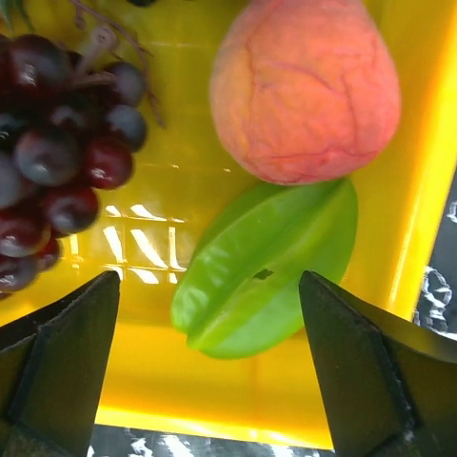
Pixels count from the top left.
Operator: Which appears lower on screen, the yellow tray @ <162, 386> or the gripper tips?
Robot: The yellow tray @ <162, 386>
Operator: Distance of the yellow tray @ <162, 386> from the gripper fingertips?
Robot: About 6.0 cm
